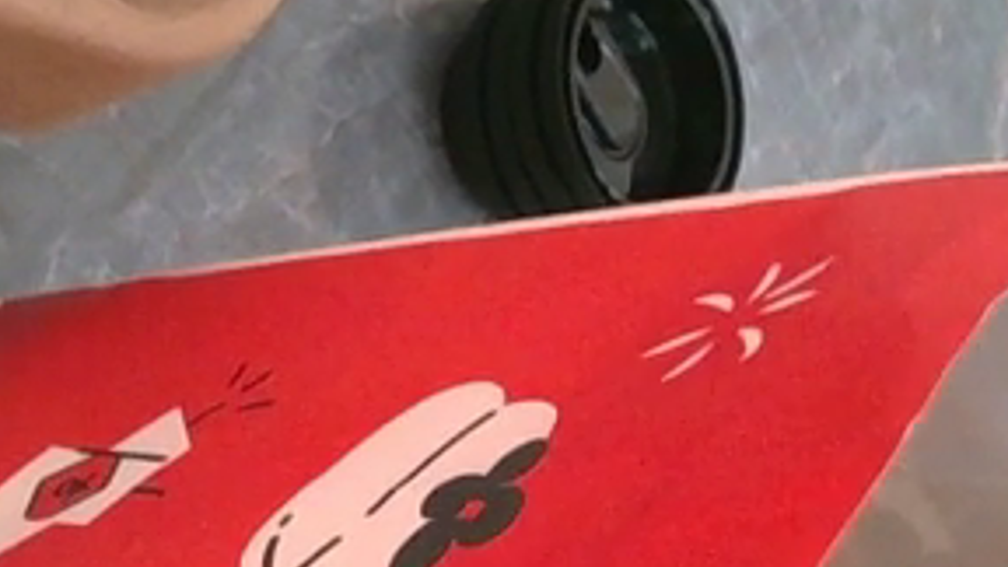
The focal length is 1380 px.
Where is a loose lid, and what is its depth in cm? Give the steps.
Pixel: (593, 75)
Edge pixels: (440, 98), (736, 61)
Span in pixels = sqrt((736 - 440)^2 + (98 - 61)^2) = 298 px
Actual span ≈ 9.6 cm
Depth = focal length * actual span / span in pixels = 1380 * 9.6 / 298 = 44.5 cm
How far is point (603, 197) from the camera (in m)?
0.401
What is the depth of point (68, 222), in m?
0.353
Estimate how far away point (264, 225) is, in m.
0.390
